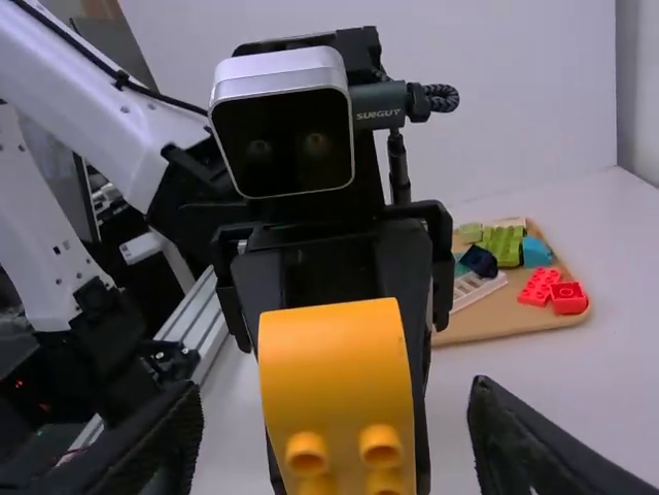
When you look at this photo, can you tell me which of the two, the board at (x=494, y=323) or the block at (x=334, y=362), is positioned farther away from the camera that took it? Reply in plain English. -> Given the board at (x=494, y=323) and the block at (x=334, y=362), the farther one from the lens is the board.
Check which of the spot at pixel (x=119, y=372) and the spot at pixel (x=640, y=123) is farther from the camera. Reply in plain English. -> Of the two, the spot at pixel (x=119, y=372) and the spot at pixel (x=640, y=123), the farther is the spot at pixel (x=640, y=123).
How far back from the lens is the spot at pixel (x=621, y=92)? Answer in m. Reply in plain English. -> The distance from the camera to the spot at pixel (x=621, y=92) is 0.685 meters.
